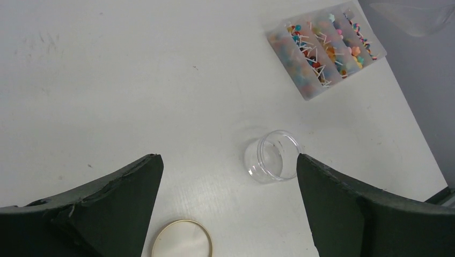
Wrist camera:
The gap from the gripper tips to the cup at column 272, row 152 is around 30cm.
